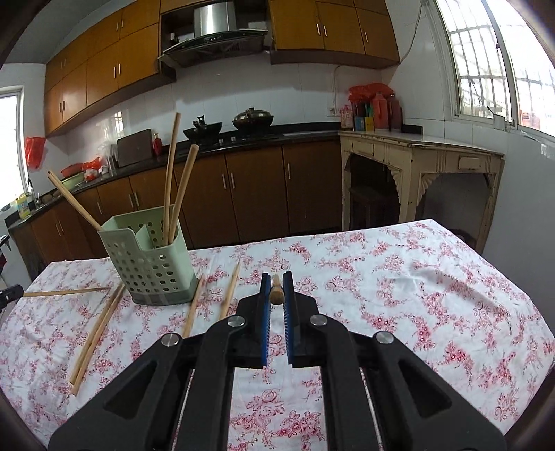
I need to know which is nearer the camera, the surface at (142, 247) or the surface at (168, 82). The surface at (142, 247).
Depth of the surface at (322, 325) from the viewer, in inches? 3.0 in.
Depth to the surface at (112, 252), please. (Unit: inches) 10.0 in.
